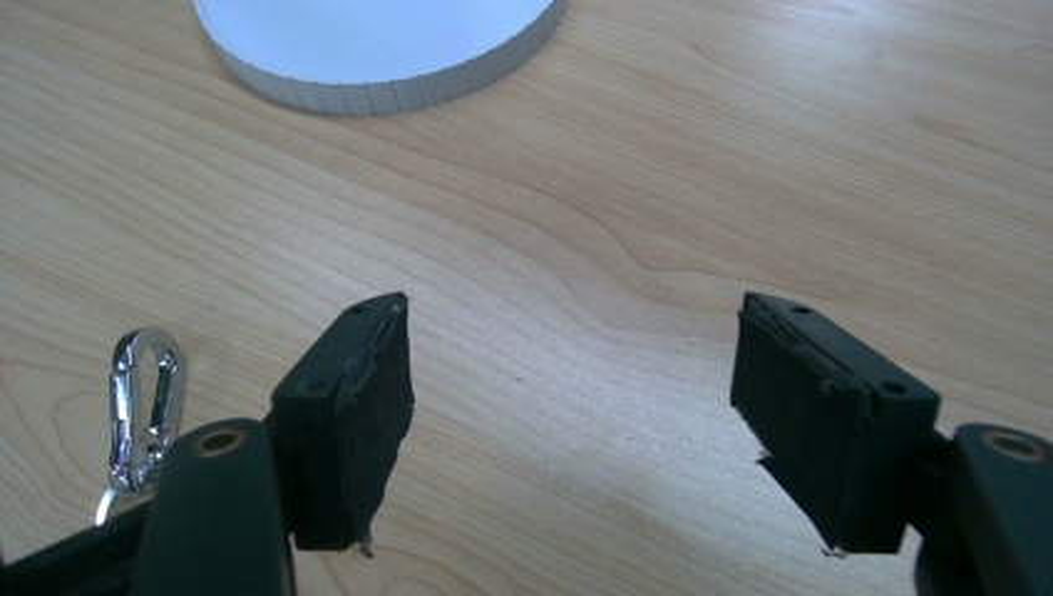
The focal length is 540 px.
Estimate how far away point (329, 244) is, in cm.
18.8
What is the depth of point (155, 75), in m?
0.230
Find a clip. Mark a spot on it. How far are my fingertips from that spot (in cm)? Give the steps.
Where the fingertips would meet: pixel (568, 329), depth ~ 11.2 cm
Clip: pixel (140, 406), depth ~ 14.8 cm
Ahead = object depth - fingertip depth = 14.8 - 11.2 = 3.6 cm
Right of the fingertips ~ -11.5 cm
Down from the fingertips ~ 2.3 cm
Distance = sqrt(ahead**2 + right**2 + down**2) = sqrt(3.6**2 + (-11.5)**2 + 2.3**2) = 12.3 cm
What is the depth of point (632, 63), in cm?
22.3
